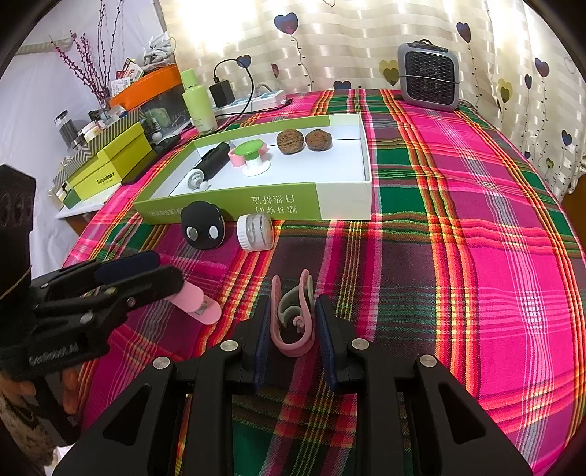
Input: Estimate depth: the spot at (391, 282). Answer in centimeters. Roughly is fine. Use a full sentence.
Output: Looking through the camera, the spot at (391, 282) is about 13 cm away.
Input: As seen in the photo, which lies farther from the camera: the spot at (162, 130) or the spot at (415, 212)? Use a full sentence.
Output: Of the spot at (162, 130) and the spot at (415, 212), the more remote from the camera is the spot at (162, 130).
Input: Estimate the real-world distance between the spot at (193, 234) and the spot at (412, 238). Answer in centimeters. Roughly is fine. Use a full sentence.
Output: From the spot at (193, 234) to the spot at (412, 238) it is 17 cm.
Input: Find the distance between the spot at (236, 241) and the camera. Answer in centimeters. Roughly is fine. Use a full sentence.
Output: From the lens, the spot at (236, 241) is about 18 cm away.
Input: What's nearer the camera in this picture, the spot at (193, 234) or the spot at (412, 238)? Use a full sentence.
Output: In the depth comparison of the spot at (193, 234) and the spot at (412, 238), the closer one is the spot at (412, 238).
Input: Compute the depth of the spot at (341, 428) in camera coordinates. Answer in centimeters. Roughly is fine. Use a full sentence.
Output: The distance between the lens and the spot at (341, 428) is 8 cm.
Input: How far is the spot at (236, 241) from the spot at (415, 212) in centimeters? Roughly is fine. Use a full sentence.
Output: The direct distance between the spot at (236, 241) and the spot at (415, 212) works out to 14 cm.
